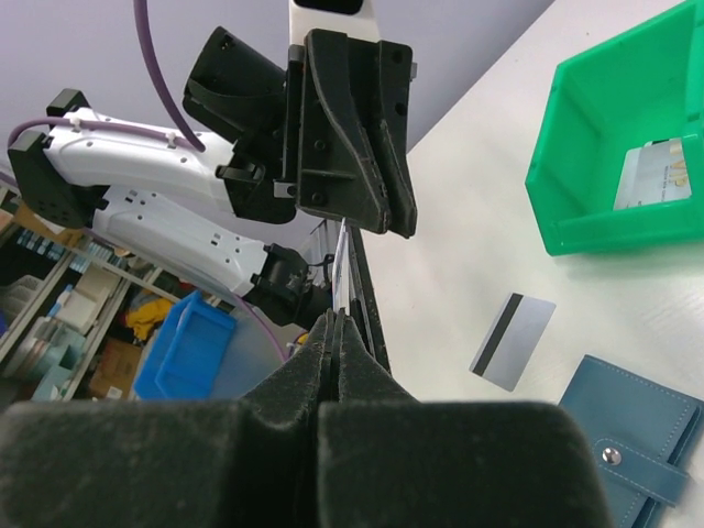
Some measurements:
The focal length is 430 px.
Question: 140 cm — is point x=550, y=35 closer than that to the camera? (yes/no)
Answer: yes

Question: If you measured straight from point x=600, y=252 to point x=550, y=35 with a ruler, what would you get?
Answer: They're about 38.4 cm apart.

Question: Please verify whether the lens is less than 50 cm from point x=119, y=22. (yes/no)
Answer: no

Question: Depth of point x=299, y=380 from the viewer?
Answer: Somewhere near 9.0 cm.

Question: Tell me the distance between point x=646, y=386 and point x=299, y=380.
Answer: Roughly 27.3 cm in a straight line.

Question: Which one's further back, point x=600, y=252 or point x=646, y=386?
Answer: I think point x=600, y=252.

Question: Determine the distance from point x=393, y=277 to point x=153, y=286.
Answer: My estimate is 249.2 cm.

